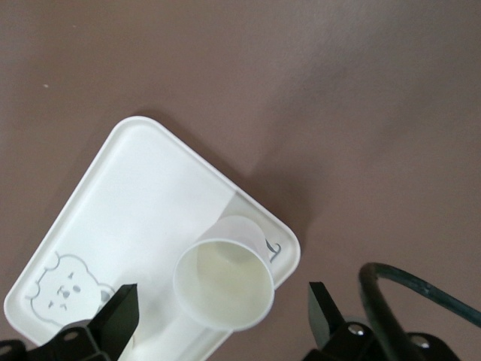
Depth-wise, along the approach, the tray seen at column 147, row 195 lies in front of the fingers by 13.2 cm.
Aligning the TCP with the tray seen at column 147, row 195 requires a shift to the left.
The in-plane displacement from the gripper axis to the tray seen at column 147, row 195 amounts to 8.3 cm to the left and 3.1 cm up.
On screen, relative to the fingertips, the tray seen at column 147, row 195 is higher.
